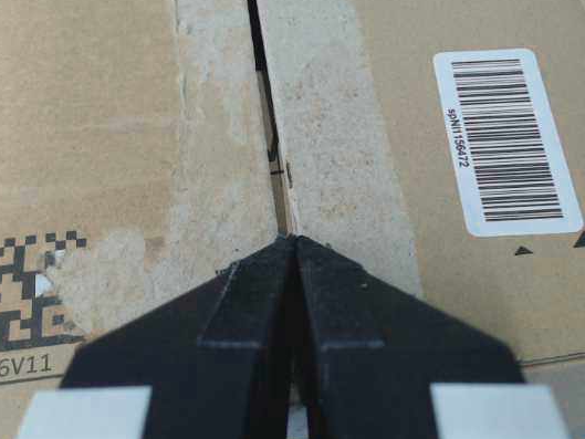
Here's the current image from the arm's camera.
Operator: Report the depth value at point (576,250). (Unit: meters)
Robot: 0.163 meters
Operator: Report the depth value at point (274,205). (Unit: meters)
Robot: 0.176 meters
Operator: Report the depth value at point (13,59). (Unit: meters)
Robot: 0.201 meters
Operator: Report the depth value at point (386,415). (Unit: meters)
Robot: 0.080 meters
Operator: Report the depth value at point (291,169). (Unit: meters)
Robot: 0.174 meters
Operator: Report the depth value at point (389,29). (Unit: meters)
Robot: 0.197 meters
